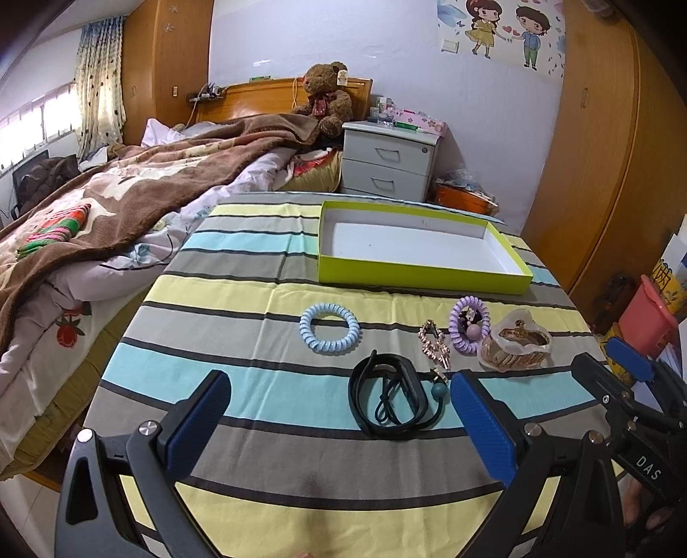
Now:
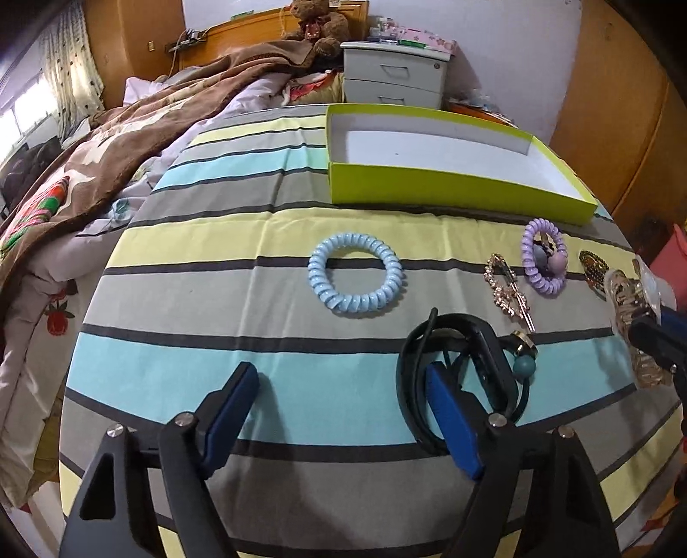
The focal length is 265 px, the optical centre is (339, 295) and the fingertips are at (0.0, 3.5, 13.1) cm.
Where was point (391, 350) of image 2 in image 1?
[347, 375]
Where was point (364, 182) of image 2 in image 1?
[341, 270]
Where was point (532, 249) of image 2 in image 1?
[457, 318]
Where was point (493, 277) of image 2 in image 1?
[424, 335]
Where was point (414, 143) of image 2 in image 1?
[386, 235]
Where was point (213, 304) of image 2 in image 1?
[234, 339]
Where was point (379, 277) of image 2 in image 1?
[344, 332]
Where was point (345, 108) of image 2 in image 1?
[336, 203]
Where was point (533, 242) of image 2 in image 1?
[459, 311]
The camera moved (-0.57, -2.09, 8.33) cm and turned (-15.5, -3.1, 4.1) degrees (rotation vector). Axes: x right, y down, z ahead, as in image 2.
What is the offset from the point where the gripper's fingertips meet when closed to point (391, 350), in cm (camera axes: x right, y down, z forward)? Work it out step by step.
Match in image 1: (347, 375)
Lens distortion: small
With the camera's turn undone = (347, 375) rotated by (15.5, 3.1, -4.1) degrees = (364, 300)
Disparity in y = 300 − 350 = -50 px
Pixels from centre = 300 − 295 = 5 px
Depth = (focal length × move down − pixels from centre × move ahead) / disparity = (265 × (-2.09) − 5 × 8.33) / (-50) = (-553.85 − 41.65) / (-50) = -595.5 / (-50) = 11.9 cm
Right of the camera = (x − centre x) × depth / focal length = (391 − 339) × 11.9 / 265 = 2.3 cm
Down from the camera = (y − centre y) × depth / focal length = (350 − 295) × 11.9 / 265 = 2.5 cm
From the fingertips = (right, down, depth) − fingertips = (2.3, 2.5, 11.9) − (0.0, 3.5, 13.1) = (2.3, -1.0, -1.2) cm
Would closing now pinch that exact spot? maybe
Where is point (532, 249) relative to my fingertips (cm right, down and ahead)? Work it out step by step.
Match in image 1: (457, 318)
Lens distortion: too large to triangulate
Depth ≈ 13.9 cm
Right of the camera ≈ 12.7 cm
Down from the camera ≈ -3.1 cm
From the fingertips = (right, down, depth) − fingertips = (12.7, -3.1, 13.9) − (0.0, 3.5, 13.1) = (12.7, -6.6, 0.8) cm
Would closing now pinch that exact spot? no
